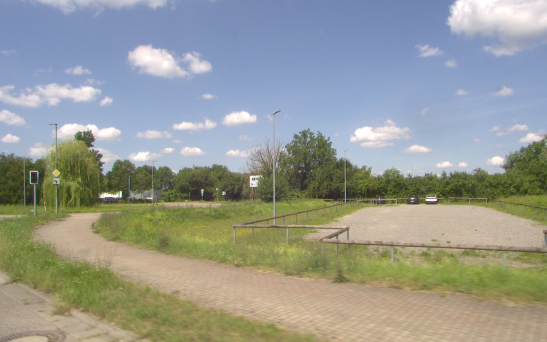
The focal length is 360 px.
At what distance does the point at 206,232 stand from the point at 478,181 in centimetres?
5712

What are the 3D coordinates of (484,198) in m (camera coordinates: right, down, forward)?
(35.37, 4.51, 61.38)

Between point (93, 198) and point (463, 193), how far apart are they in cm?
5910

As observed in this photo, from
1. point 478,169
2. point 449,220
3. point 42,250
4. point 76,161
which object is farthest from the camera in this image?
point 478,169

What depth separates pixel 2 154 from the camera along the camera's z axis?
62.5 metres

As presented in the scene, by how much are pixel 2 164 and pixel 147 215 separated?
50.3 meters

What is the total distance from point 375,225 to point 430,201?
1472 inches

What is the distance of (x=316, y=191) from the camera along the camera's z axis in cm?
7190

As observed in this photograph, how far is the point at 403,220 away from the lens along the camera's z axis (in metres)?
30.6

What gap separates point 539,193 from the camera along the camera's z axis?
2295 inches

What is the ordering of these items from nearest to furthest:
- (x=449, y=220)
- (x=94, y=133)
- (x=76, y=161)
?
1. (x=449, y=220)
2. (x=76, y=161)
3. (x=94, y=133)

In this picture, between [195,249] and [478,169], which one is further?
[478,169]

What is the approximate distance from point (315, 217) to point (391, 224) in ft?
31.0

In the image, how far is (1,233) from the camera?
1255 cm

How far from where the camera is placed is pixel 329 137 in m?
78.9

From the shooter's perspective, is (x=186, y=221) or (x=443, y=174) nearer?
(x=186, y=221)

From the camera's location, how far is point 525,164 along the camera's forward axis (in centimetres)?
6375

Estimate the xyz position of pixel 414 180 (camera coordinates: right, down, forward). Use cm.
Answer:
(2570, 161, 6677)

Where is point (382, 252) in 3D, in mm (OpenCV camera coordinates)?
(4070, 2957, 13506)

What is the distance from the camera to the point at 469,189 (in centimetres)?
6229

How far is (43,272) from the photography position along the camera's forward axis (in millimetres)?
6249

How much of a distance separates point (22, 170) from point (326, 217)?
182 ft

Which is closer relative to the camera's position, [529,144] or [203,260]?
[203,260]
